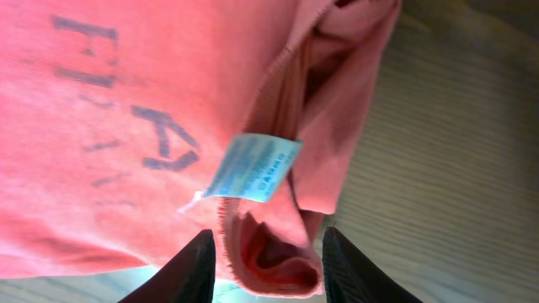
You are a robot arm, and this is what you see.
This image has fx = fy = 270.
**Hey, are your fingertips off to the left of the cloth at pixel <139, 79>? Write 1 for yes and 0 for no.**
0

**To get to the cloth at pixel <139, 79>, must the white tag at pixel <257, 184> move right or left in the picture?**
Left

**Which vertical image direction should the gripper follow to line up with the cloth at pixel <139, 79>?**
Up

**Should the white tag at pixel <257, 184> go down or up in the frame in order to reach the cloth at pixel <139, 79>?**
Up

